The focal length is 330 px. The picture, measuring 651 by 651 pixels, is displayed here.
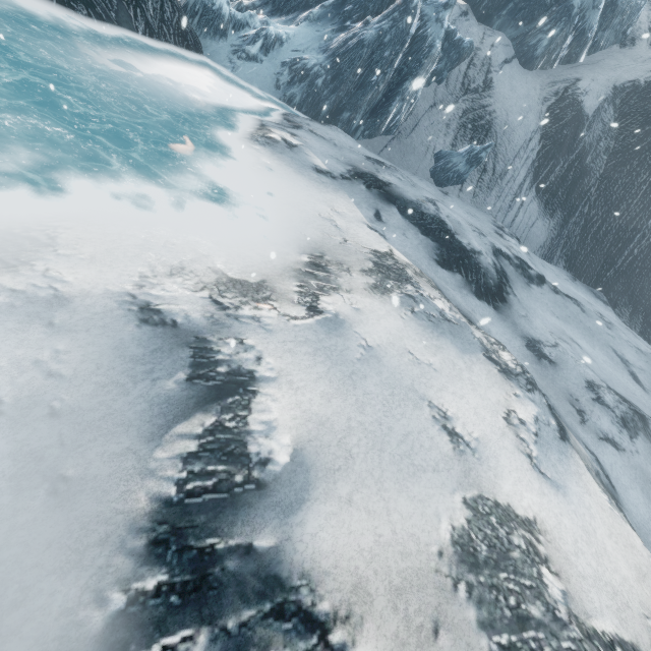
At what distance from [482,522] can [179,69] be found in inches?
435

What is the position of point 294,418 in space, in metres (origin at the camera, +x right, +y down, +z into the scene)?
(-0.22, 0.67, 2.34)

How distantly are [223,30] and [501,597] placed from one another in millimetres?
13726

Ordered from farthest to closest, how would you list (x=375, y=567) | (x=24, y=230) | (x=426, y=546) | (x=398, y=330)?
1. (x=398, y=330)
2. (x=24, y=230)
3. (x=426, y=546)
4. (x=375, y=567)

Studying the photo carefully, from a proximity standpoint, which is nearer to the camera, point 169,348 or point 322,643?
point 322,643

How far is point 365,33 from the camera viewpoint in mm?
11219

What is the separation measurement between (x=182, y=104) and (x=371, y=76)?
307 inches

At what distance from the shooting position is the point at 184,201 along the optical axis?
13.7 ft

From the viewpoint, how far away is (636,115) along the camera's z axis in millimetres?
14148

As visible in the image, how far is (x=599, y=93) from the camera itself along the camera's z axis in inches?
567

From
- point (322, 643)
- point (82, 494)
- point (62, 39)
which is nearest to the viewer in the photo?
point (322, 643)

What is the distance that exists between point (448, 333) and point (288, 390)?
97.3 inches

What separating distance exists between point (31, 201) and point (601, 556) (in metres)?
5.69

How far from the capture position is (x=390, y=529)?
2043 millimetres

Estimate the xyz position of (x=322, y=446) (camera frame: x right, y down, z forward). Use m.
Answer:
(-0.02, 0.84, 2.28)

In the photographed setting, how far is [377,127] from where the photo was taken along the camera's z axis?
1221 cm

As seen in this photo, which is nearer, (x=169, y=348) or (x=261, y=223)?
(x=169, y=348)

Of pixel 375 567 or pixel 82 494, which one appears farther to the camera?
pixel 375 567

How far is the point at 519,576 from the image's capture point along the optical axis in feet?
6.72

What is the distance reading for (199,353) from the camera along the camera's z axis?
96.0 inches

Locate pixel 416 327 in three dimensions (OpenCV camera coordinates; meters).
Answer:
(1.09, 0.02, 3.91)

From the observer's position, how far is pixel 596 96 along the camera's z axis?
47.0ft

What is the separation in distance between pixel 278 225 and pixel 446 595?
14.6 feet
